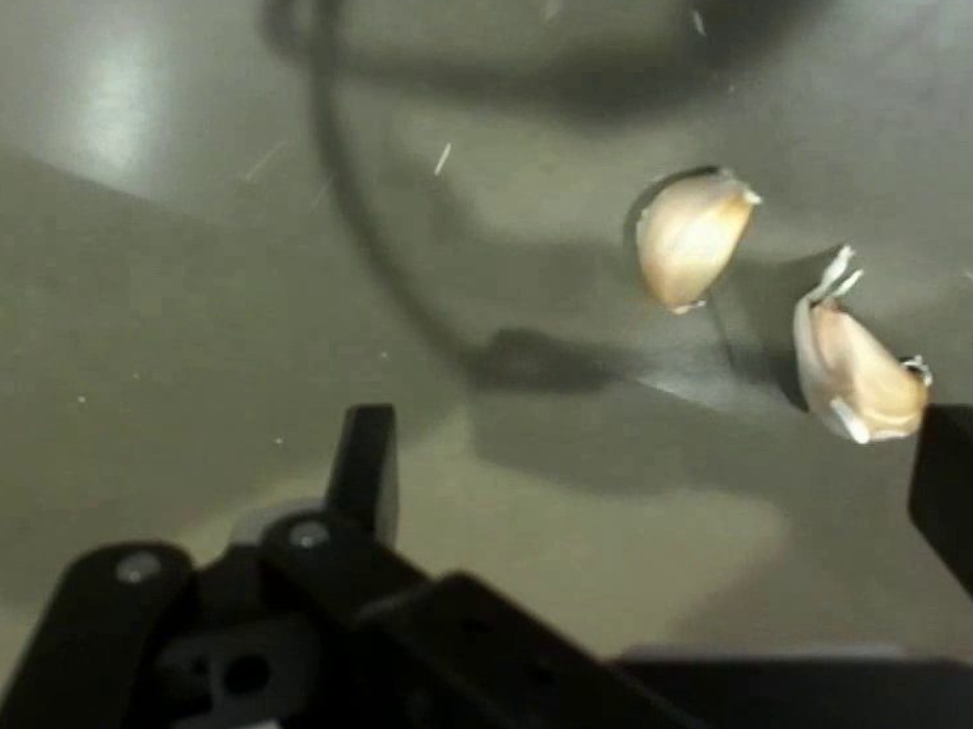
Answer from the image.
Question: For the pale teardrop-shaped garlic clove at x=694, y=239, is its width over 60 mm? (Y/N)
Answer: N

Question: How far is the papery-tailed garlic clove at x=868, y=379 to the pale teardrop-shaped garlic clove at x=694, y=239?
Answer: 51 mm

